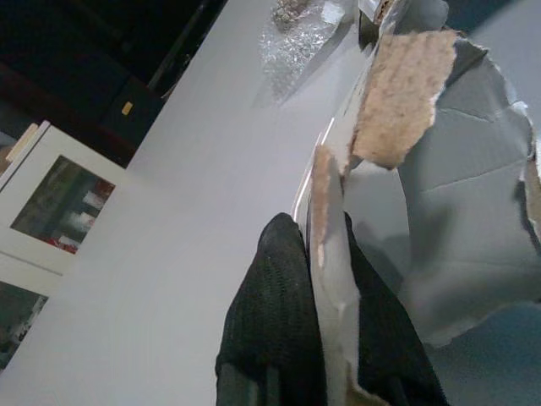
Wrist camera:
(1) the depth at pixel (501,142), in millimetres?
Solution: 81 mm.
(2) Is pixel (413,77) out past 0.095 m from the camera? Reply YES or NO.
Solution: NO.
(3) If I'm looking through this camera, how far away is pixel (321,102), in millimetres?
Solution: 253 mm.
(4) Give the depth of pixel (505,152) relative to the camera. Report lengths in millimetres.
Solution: 81 mm.
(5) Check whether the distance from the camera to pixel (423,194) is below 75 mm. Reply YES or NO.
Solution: NO.
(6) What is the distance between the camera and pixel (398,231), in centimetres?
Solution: 13.8 cm.
